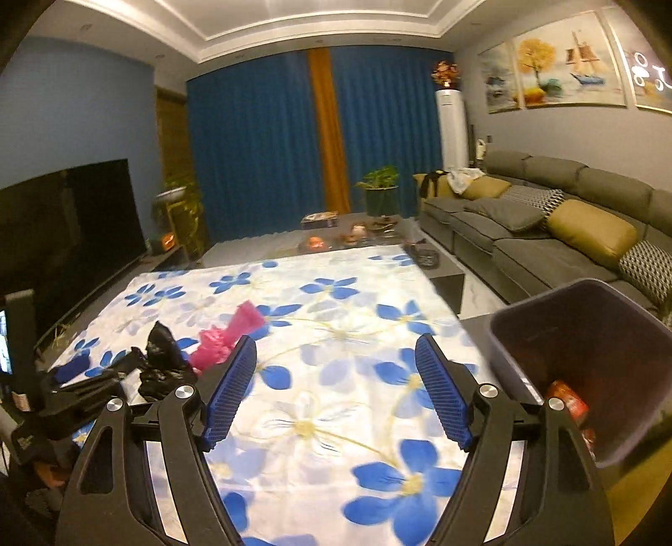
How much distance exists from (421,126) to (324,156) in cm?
133.7

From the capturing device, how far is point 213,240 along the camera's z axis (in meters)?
3.318

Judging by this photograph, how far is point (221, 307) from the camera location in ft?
1.459

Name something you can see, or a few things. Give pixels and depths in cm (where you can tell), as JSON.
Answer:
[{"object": "red wrapper", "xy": [569, 399]}, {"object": "black bag", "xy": [162, 361], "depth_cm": 23.6}, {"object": "coffee table", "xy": [361, 235]}, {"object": "grey trash bin", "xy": [542, 336], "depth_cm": 26.6}, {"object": "pink bag", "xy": [227, 336], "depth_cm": 28.9}]

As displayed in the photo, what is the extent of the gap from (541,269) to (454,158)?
2.314 meters

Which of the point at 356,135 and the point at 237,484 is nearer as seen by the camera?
the point at 237,484

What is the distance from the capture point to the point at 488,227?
147.3cm

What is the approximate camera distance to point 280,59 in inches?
94.36

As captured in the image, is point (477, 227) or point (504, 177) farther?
point (504, 177)

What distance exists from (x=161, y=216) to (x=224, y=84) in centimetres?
198.3

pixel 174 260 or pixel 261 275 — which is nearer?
pixel 261 275

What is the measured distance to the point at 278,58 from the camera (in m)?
2.387

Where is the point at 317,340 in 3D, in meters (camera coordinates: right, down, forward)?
(-0.022, 0.087, 0.338)

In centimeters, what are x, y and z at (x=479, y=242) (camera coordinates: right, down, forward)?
(93.6, -20.7, 148.3)

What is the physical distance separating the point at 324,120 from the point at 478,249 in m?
2.384

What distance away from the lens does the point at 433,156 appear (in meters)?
2.996

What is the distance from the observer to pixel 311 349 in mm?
323

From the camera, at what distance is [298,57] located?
94.51 inches
